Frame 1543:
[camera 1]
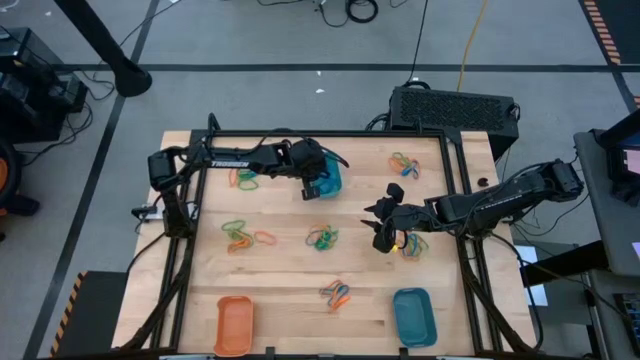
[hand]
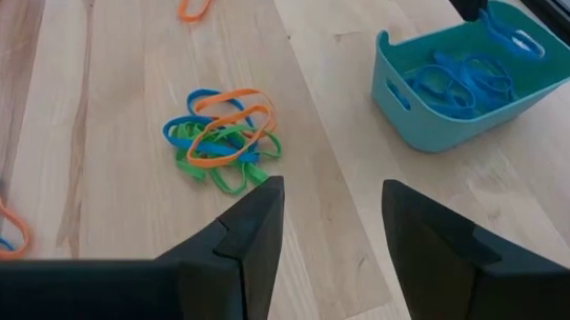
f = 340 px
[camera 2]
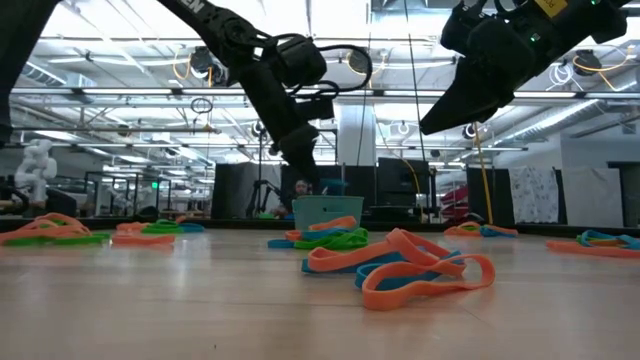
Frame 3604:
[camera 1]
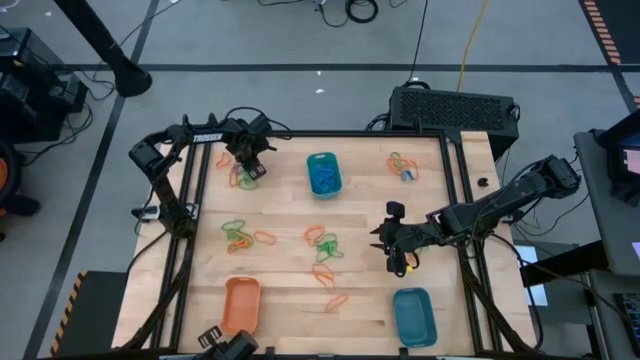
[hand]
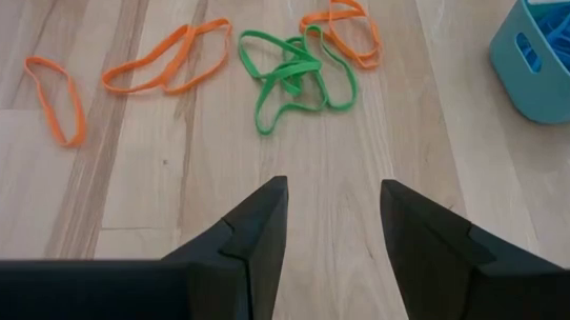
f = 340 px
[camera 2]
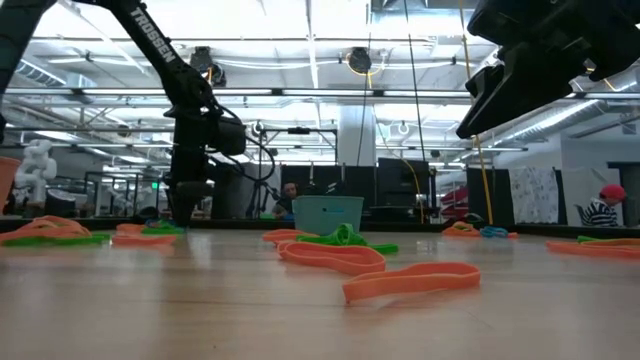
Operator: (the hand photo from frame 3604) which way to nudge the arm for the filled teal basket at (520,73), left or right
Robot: right
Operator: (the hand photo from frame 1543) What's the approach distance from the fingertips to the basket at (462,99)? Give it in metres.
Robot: 0.198
